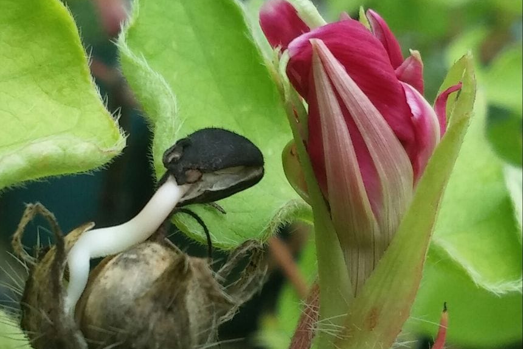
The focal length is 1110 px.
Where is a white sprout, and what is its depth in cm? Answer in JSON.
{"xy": [119, 238], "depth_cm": 7.3}
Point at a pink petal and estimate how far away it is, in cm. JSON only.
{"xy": [355, 164], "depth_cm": 7.6}
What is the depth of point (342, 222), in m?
0.08
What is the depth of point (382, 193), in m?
0.08
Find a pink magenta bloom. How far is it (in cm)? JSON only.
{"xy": [358, 123], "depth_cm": 7.6}
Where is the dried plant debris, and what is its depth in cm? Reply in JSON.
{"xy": [129, 320], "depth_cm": 6.9}
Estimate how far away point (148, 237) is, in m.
0.07
